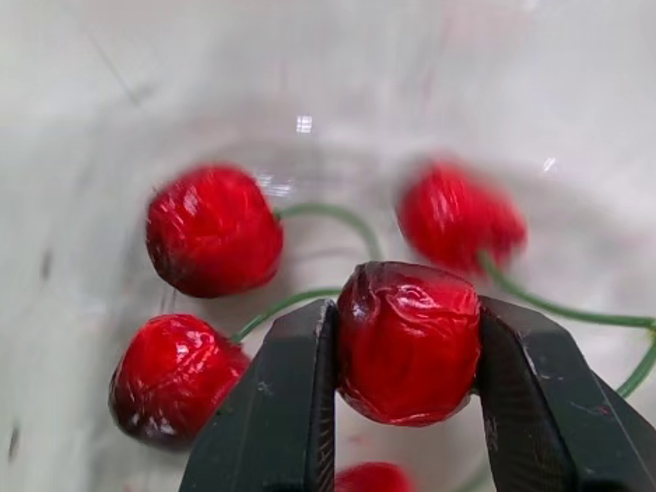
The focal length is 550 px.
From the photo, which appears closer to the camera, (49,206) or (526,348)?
(526,348)

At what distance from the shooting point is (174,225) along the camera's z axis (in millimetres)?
121

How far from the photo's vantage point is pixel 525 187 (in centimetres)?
13.7

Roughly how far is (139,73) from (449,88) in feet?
0.270

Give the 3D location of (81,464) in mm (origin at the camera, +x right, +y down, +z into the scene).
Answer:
(-58, 52, 128)

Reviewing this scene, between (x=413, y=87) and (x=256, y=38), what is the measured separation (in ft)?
0.145

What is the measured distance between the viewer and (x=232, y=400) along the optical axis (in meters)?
0.068

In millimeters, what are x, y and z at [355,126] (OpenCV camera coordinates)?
(7, -31, 143)

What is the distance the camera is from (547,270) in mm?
133

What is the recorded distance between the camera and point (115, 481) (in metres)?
0.127

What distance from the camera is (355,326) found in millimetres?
86

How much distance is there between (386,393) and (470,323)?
1.7 centimetres

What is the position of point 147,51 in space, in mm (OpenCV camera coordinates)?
(-48, -52, 150)

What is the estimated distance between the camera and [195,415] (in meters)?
0.115

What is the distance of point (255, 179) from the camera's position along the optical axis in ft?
0.470

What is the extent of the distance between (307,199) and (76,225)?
0.059 meters

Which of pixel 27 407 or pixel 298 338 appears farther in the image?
pixel 27 407

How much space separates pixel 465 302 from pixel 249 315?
6.6 centimetres

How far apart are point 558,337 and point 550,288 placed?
60 millimetres

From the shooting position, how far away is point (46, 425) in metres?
0.131
